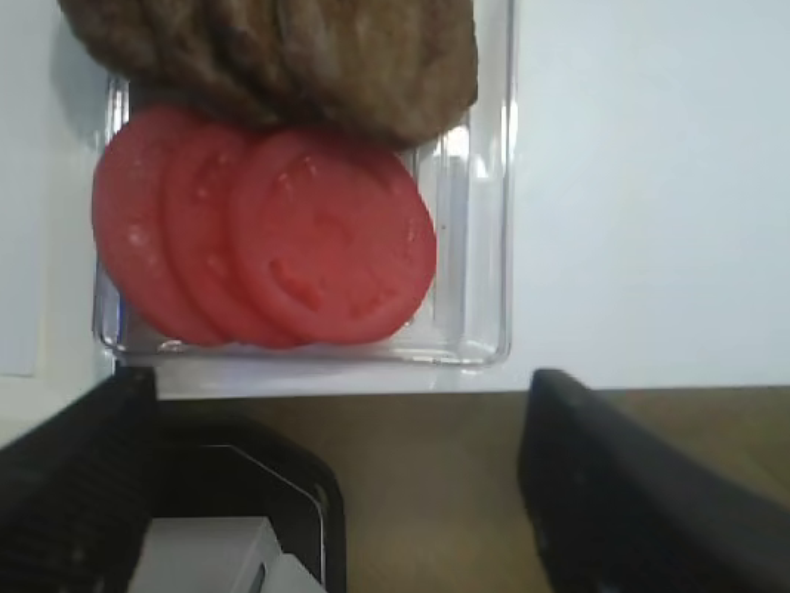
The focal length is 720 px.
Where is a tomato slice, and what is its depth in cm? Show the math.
Position in the image: (333, 237)
Endpoints: (332, 135), (332, 342)
Apparent size = 342 − 135 = 207 px
Actual size ≈ 7.5 cm
Depth = focal length × actual size ÷ apparent size = 720 × 7.5 ÷ 207 = 26.1 cm
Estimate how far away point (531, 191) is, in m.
0.28
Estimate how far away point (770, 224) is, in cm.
28.3
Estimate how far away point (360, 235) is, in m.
0.26
